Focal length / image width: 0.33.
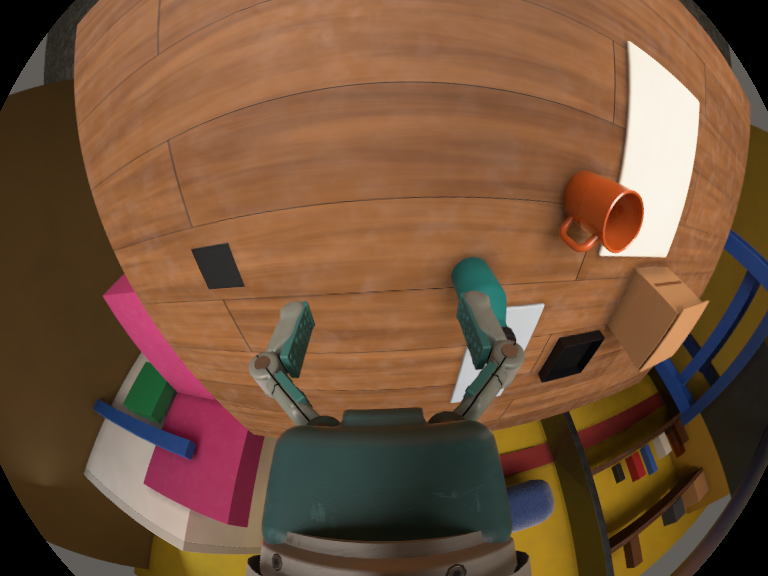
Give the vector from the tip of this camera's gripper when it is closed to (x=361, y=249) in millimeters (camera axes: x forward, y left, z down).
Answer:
(216, 30, -61)

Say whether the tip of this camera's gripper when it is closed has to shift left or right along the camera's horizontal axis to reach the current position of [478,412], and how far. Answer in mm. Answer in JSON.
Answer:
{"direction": "right", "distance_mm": 30}

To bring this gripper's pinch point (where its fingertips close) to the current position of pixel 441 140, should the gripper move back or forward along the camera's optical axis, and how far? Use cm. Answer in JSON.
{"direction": "forward", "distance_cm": 13.1}

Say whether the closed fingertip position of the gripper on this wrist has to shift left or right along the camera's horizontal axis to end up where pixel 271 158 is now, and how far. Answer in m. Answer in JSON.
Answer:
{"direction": "left", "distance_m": 0.134}

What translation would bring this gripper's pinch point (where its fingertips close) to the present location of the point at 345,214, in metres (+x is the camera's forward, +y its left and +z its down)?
(0.186, 0.048, -0.101)

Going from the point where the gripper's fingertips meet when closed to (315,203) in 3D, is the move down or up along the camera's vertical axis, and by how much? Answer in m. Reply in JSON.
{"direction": "up", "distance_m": 0.114}

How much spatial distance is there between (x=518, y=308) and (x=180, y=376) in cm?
131.3

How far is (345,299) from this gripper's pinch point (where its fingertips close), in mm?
273

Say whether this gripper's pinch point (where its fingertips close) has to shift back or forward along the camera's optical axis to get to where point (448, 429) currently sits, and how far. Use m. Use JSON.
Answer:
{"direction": "back", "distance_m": 0.067}

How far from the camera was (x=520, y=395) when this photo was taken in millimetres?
611

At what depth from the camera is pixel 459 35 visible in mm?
171

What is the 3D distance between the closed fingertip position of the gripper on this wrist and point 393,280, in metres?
0.248

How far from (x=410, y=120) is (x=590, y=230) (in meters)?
0.257

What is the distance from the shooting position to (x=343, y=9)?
5.96 inches

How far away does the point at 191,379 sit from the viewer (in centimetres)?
86.5

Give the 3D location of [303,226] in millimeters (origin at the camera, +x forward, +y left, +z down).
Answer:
(313, 105, -80)

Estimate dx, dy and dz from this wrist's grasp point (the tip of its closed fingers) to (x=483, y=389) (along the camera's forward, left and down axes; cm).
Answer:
(-4.7, -3.2, 2.3)

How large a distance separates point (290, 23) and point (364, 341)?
19.15 inches

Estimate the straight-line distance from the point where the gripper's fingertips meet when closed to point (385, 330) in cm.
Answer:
31.5

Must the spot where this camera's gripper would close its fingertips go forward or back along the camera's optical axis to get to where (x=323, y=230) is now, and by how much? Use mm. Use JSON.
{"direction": "forward", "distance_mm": 198}
